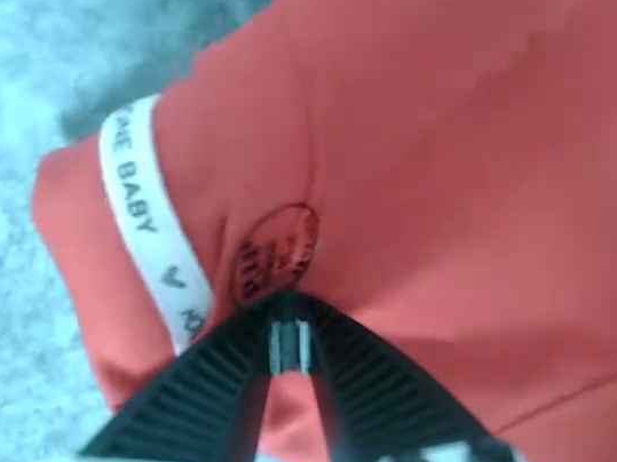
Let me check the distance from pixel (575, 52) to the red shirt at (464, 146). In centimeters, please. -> 2.7 cm or so.
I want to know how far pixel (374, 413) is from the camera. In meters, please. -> The depth is 0.091 m.
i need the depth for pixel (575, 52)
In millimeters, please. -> Maybe 98 mm.
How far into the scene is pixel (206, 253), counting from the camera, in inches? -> Its depth is about 4.2 in.
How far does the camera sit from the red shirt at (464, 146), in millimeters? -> I'd estimate 108 mm.
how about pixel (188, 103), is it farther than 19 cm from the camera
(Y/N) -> N
